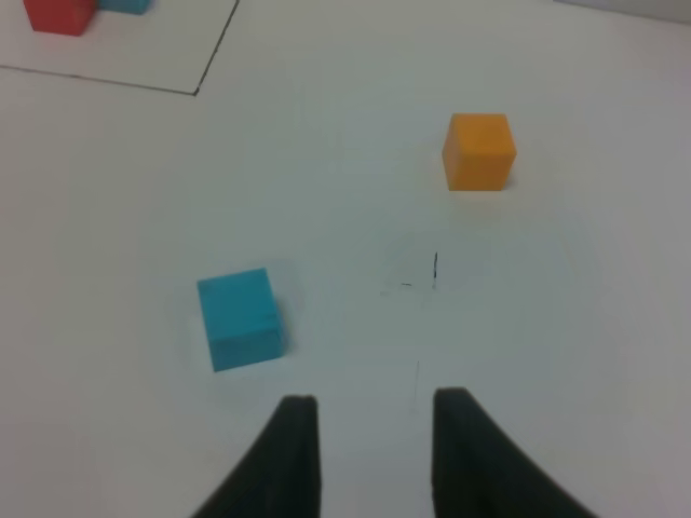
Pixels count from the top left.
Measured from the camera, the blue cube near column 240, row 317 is 0.36m away.
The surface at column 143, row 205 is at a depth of 0.46m.
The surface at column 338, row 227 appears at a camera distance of 0.46m.
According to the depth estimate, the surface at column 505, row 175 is 0.47m from the camera.
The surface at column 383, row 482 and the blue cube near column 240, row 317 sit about 0.12m from each other.
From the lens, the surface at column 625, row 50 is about 0.60m away.
